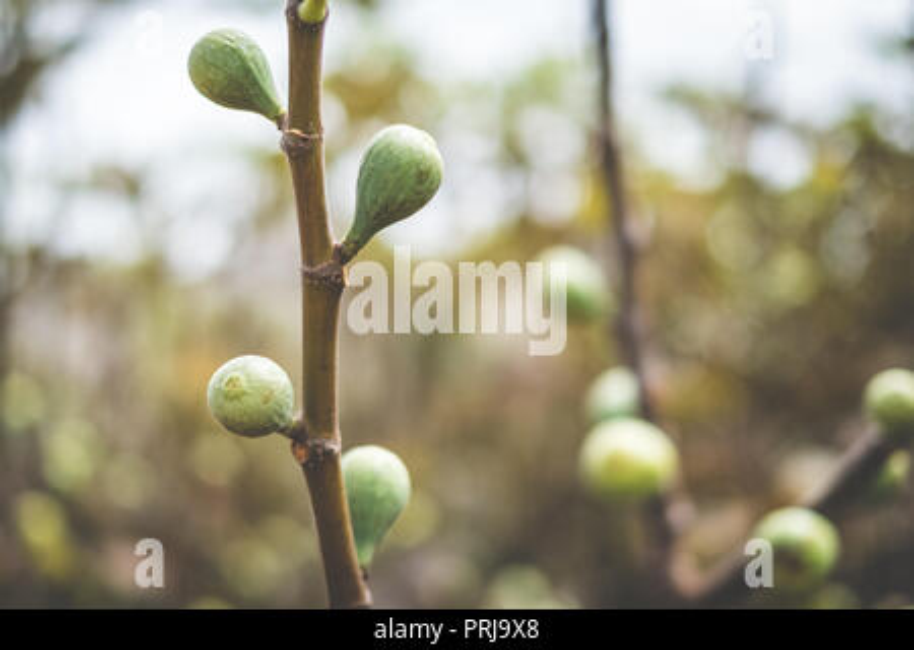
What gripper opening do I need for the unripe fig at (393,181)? 20 millimetres.
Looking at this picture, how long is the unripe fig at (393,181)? 40 millimetres.
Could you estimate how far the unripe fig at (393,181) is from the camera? 319 millimetres.
